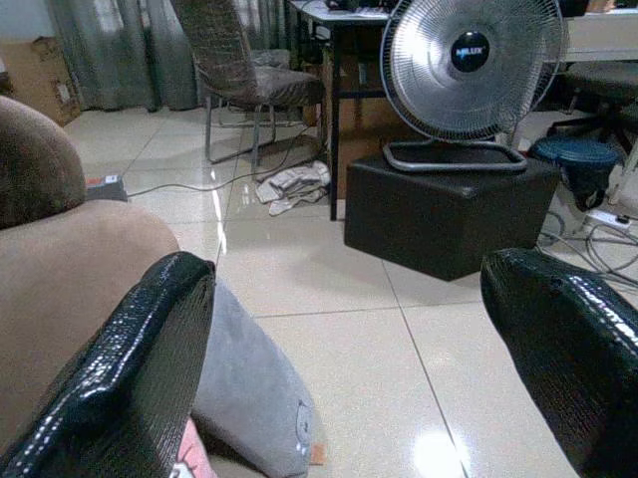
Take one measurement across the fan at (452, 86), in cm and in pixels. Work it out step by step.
True size ~ 41.2 cm
Edge pixels: (384, 86), (548, 86)
Size in the image = 548 - 384 = 164 px
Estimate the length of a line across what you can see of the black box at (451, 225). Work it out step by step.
True size ~ 30.0 cm
Edge pixels: (450, 279), (452, 173)
Size in the image = sqrt((452 - 450)**2 + (279 - 173)**2) = 106 px
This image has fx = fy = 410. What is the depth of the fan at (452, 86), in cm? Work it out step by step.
Depth = focal length * true size / size in the image = 410 * 41.2 / 164 = 103.0 cm
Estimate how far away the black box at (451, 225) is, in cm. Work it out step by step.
Depth = focal length * true size / size in the image = 410 * 30.0 / 106 = 116.0 cm
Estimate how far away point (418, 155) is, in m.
1.16
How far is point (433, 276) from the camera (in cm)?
118.5
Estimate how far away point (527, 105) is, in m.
1.04
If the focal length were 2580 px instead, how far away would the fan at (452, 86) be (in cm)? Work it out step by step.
Depth = focal length * true size / size in the image = 2580 * 41.2 / 164 = 648.1 cm
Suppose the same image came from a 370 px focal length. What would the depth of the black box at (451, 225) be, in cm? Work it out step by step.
Depth = focal length * true size / size in the image = 370 * 30.0 / 106 = 104.7 cm
